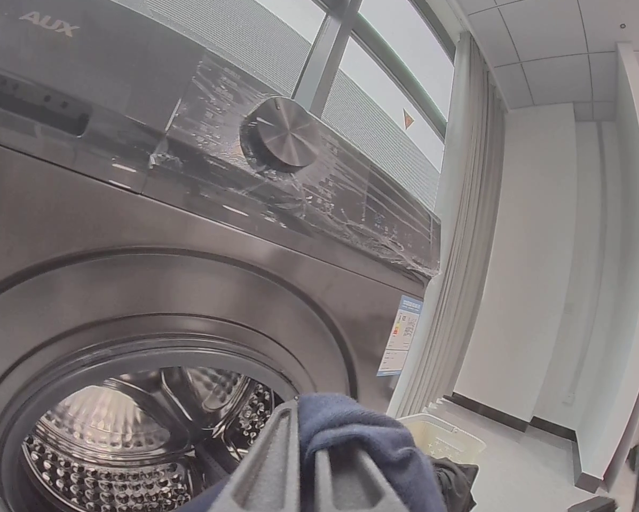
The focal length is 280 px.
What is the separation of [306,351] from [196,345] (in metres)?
0.113

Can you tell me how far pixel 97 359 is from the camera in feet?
0.478

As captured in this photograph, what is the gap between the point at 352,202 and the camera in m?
0.261

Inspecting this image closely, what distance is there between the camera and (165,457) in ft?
1.444

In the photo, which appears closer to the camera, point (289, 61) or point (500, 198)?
point (289, 61)

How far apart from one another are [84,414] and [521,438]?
249.9 centimetres

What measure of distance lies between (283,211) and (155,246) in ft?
0.324

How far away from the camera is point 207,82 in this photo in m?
0.166

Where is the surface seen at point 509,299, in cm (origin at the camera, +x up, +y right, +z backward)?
(-36.5, 161.7, -208.6)

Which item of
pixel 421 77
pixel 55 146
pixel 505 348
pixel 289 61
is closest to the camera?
pixel 55 146

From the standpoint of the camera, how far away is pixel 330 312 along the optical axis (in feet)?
0.882

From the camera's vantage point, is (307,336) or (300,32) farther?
(300,32)

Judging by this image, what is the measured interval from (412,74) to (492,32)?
3.116ft

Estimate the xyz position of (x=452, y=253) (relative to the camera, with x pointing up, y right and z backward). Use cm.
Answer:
(1.5, 82.3, -163.2)

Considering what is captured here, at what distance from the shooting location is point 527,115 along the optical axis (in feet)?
7.298

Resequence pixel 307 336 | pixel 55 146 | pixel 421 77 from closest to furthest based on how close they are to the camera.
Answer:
pixel 55 146, pixel 307 336, pixel 421 77

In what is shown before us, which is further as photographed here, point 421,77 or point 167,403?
point 421,77

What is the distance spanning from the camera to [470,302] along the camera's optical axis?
2.057 metres

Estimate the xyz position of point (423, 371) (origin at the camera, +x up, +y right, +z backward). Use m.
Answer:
(-0.721, 0.658, -1.609)

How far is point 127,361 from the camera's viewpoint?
0.158m

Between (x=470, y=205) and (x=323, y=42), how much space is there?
137.1 centimetres

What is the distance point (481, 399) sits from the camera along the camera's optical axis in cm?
200.2

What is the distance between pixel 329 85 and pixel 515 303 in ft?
7.188
